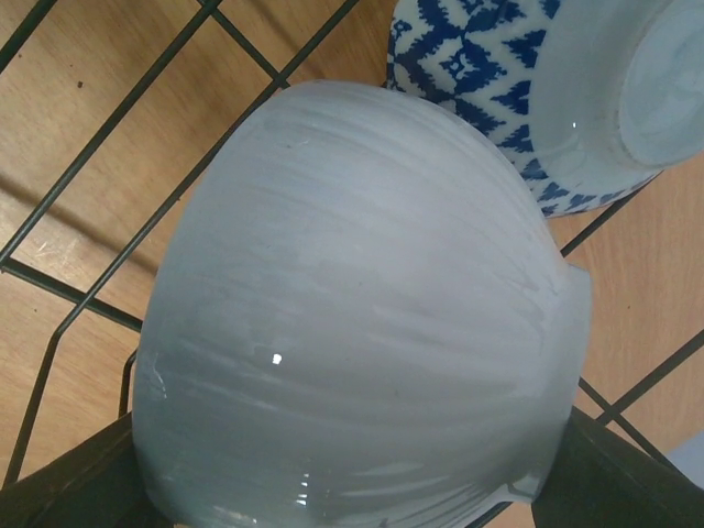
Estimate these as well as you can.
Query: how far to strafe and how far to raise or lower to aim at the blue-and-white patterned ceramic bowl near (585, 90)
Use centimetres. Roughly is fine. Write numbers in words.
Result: right: five centimetres, up: six centimetres
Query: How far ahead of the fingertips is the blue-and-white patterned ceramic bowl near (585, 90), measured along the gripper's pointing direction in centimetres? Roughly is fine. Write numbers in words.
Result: four centimetres
